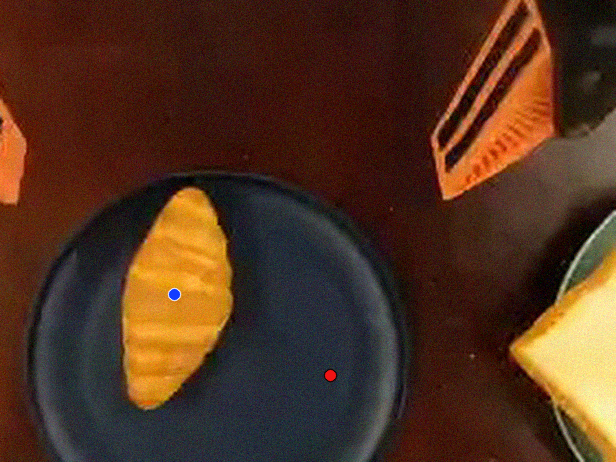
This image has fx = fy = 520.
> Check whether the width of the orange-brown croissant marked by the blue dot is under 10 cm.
yep
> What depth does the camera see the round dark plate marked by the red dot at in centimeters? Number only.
36.6
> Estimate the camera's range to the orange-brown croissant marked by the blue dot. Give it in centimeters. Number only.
32.0
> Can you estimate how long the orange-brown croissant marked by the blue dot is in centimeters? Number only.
12.9
